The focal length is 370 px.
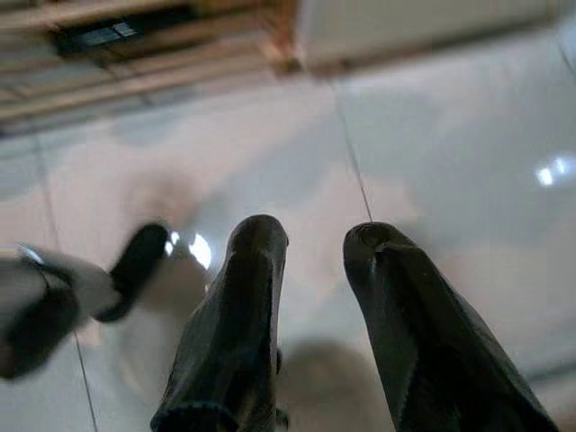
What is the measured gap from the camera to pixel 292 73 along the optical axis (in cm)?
69.7

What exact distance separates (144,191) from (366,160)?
417mm

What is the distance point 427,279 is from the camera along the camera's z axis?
68mm

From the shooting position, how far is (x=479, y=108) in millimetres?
793

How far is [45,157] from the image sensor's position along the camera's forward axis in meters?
0.666

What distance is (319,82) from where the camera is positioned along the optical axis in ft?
2.299

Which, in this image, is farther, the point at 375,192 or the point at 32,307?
the point at 375,192

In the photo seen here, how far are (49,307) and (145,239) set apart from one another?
28.6 centimetres

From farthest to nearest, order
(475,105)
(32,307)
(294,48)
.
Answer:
(475,105), (294,48), (32,307)

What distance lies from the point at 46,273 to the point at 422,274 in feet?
1.297

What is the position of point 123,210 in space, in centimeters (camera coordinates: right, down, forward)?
(-29.8, -0.3, 66.2)

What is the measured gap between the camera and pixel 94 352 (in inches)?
24.82

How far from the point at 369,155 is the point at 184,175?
34.9cm

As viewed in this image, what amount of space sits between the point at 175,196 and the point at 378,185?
14.89 inches

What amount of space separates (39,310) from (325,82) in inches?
23.00

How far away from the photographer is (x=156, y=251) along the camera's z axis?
62.9 cm

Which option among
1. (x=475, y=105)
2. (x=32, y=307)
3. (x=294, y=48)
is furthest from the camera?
(x=475, y=105)

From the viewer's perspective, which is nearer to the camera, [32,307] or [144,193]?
[32,307]

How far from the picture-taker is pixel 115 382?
2.057 feet

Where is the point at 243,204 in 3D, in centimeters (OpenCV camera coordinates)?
(-8.1, -1.3, 66.9)

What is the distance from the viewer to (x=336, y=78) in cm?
70.5

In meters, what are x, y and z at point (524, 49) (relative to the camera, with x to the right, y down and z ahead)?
(0.534, -0.366, 0.821)

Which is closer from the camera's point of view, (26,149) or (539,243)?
(26,149)
